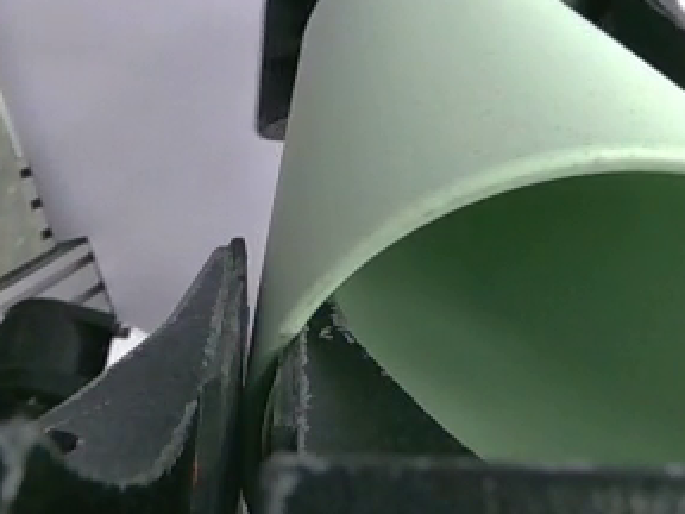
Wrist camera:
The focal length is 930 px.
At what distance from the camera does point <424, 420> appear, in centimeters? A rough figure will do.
9 centimeters
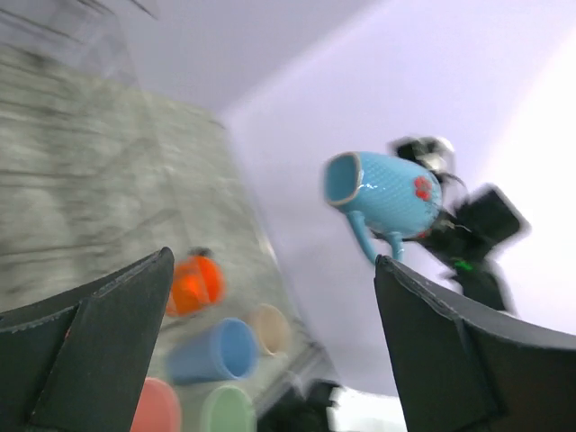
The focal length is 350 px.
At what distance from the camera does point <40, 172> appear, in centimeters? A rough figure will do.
52 centimeters
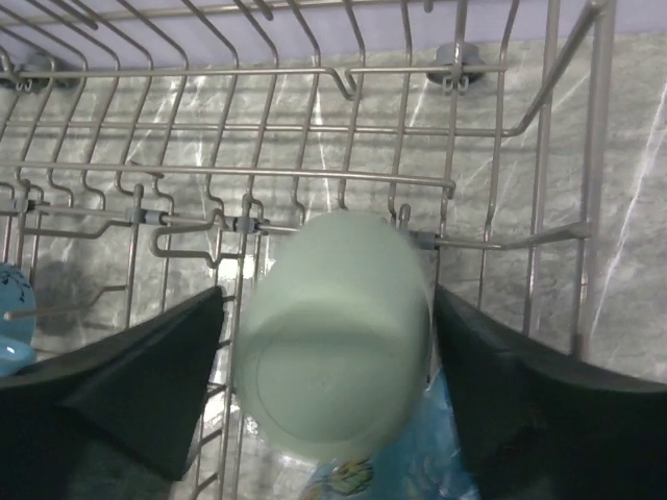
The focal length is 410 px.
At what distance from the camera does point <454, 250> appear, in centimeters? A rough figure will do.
27 centimeters
